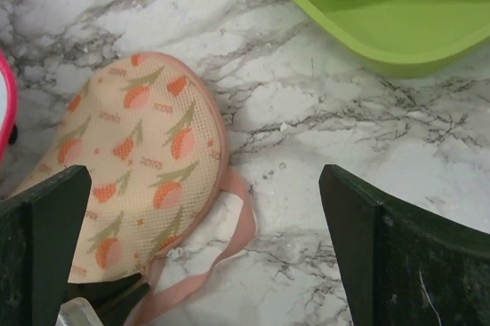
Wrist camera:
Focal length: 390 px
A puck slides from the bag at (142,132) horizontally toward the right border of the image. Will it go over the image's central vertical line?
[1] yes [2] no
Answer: 1
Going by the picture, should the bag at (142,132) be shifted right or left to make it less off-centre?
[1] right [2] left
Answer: 1
